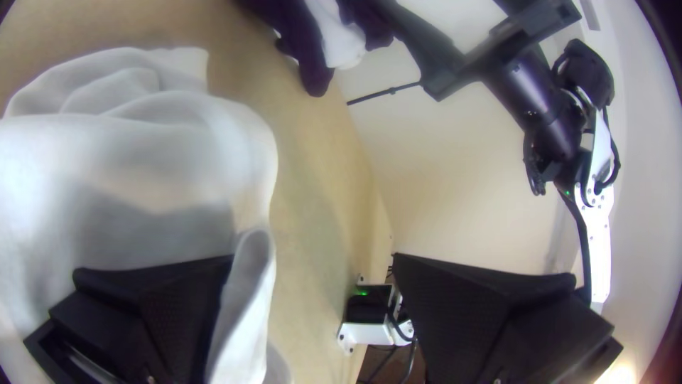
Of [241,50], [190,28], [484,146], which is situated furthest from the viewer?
[484,146]

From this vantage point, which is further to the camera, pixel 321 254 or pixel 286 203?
pixel 321 254

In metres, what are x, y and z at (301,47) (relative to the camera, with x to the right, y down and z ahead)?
(-0.025, -0.166, 0.235)

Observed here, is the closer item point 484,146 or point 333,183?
point 333,183

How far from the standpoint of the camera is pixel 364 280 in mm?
357

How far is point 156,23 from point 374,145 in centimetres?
106.4

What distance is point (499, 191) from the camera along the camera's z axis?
0.992 meters

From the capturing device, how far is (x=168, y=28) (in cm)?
12.3

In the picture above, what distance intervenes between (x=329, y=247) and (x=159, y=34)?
27.4cm

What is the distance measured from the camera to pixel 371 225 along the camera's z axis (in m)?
0.421

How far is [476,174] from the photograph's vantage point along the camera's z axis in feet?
3.304

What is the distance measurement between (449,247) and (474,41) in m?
1.251

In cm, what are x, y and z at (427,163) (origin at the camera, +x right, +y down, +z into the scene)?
(48.8, -15.6, 107.5)

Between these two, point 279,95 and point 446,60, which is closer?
point 446,60

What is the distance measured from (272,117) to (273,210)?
90mm

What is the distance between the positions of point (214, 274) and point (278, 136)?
0.179m

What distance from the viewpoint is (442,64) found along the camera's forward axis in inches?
5.99

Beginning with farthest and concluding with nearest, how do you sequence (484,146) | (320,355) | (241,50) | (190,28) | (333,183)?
(484,146), (333,183), (320,355), (241,50), (190,28)

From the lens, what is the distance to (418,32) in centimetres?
14.8

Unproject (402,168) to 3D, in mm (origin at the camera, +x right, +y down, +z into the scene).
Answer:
(381, -140, 1140)

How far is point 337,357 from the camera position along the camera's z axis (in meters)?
0.258

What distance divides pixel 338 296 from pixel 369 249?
0.133 meters

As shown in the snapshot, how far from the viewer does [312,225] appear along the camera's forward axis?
26.0 centimetres
